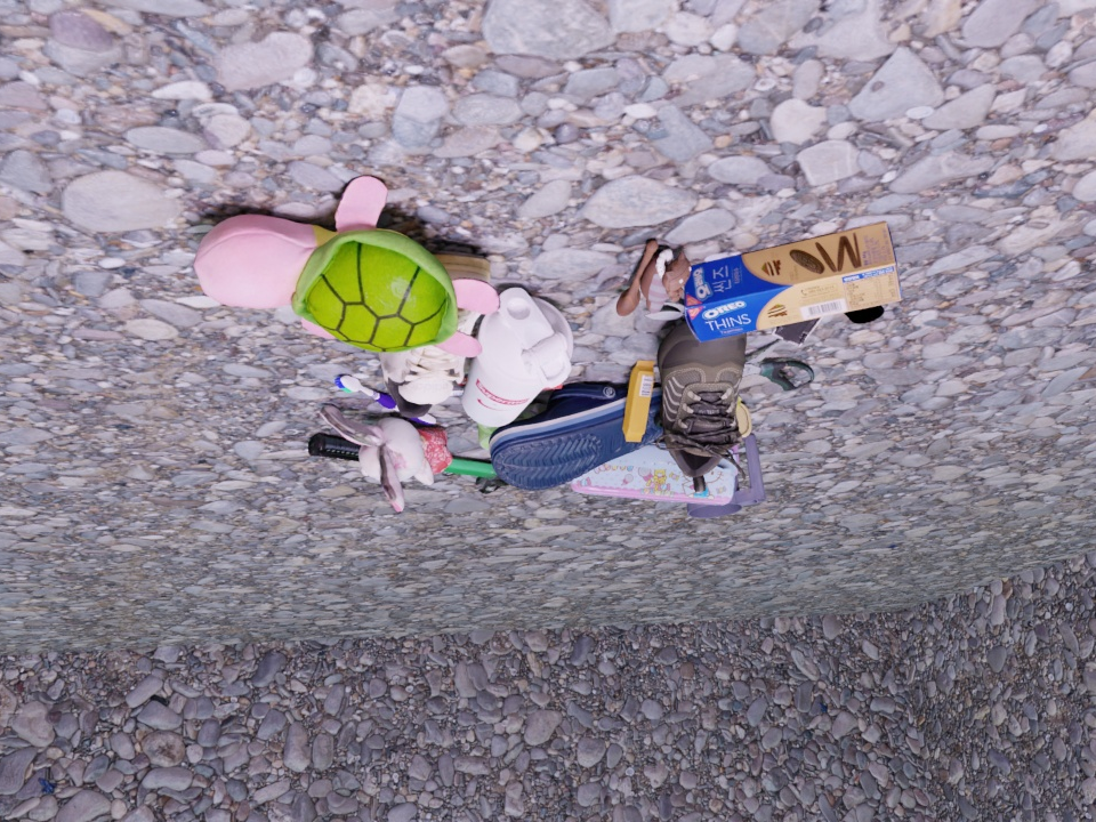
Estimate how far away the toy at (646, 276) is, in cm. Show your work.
Endpoints: (656, 239), (619, 315)
Real size ≈ 8.1 cm
Size in pixels = √((656 − 619)² + (315 − 239)²) = 85 px
Focal length ≈ 1050 px
Depth = focal length × real size ÷ size in pixels = 1050 × 8.1 ÷ 85 = 100.1 cm
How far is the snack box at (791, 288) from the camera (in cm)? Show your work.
Endpoints: (684, 309), (896, 261)
Real size ≈ 20.9 cm
Size in pixels = √((896 − 684)² + (309 − 261)²) = 217 px
Depth = focal length × real size ÷ size in pixels = 1050 × 20.9 ÷ 217 = 101.1 cm
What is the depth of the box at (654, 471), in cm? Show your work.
Endpoints: (571, 481), (733, 497)
Real size ≈ 21.2 cm
Size in pixels = √((733 − 571)² + (497 − 481)²) = 163 px
Depth = focal length × real size ÷ size in pixels = 1050 × 21.2 ÷ 163 = 136.6 cm
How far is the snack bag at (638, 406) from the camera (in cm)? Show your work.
Endpoints: (645, 360), (630, 442)
Real size ≈ 10.0 cm
Size in pixels = √((645 − 630)² + (442 − 360)²) = 83 px
Depth = focal length × real size ÷ size in pixels = 1050 × 10.0 ÷ 83 = 126.5 cm
